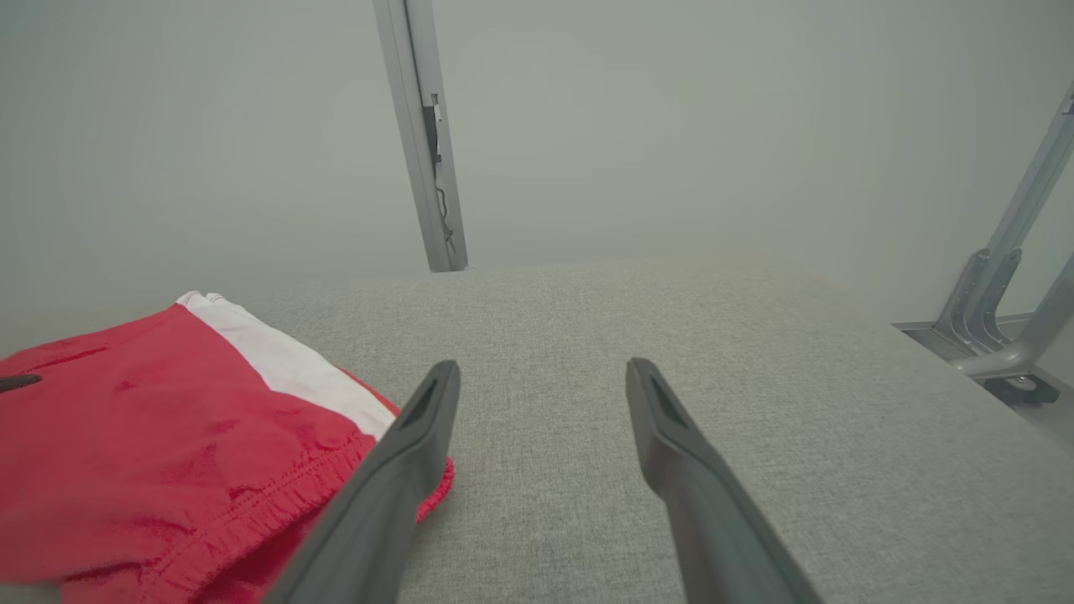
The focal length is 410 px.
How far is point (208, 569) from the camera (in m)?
0.125
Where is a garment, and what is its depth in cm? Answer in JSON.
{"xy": [168, 419], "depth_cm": 19.0}
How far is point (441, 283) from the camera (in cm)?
38.7
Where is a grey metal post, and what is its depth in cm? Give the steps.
Position in the image: (419, 125)
Edges: (401, 138), (449, 130)
Size in the image = √((449 - 401)² + (138 - 130)²) = 49 px
Real size ≈ 7.0 cm
Depth = focal length · real size / size in the image = 410 · 7.0 / 49 = 58.6 cm
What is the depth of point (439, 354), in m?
0.271
